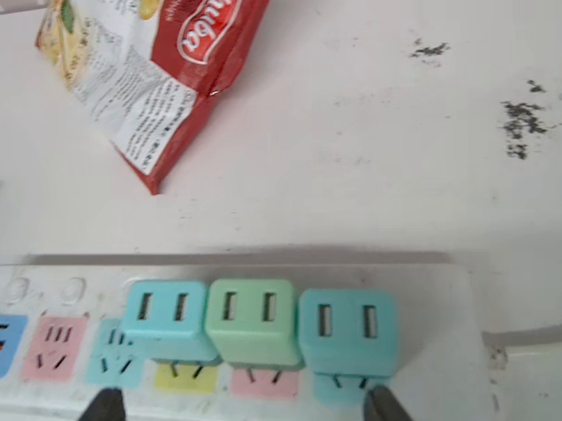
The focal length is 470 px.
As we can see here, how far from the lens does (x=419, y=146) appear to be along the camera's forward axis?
33.3 cm

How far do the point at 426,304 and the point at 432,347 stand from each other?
1.9cm

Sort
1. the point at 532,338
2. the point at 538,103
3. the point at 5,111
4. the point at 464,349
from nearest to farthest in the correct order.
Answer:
the point at 464,349 < the point at 532,338 < the point at 538,103 < the point at 5,111

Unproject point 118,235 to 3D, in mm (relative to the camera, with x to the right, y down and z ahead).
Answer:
(-121, 16, 343)

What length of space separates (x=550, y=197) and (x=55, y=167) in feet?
1.215

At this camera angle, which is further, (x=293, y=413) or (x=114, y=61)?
(x=114, y=61)

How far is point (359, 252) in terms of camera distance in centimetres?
30.2

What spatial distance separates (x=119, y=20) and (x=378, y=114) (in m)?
0.233

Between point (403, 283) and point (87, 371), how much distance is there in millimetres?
177

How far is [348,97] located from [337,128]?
3.0 centimetres

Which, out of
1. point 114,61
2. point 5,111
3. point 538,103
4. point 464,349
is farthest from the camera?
point 5,111

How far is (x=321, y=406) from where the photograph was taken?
23.7 centimetres

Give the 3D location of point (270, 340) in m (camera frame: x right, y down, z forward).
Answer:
(-0.006, 0.051, 0.213)

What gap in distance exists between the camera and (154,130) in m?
0.357

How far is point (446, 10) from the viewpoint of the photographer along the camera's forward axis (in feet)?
1.300

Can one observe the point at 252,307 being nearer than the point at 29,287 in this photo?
Yes

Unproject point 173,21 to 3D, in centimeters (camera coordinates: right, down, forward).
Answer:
(-8.3, -13.6, 33.9)

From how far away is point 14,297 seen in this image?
29.5 centimetres

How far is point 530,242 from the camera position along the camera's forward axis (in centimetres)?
28.6

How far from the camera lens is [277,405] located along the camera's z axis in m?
0.241

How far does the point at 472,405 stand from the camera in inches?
8.90

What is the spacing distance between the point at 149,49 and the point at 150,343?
0.748 feet
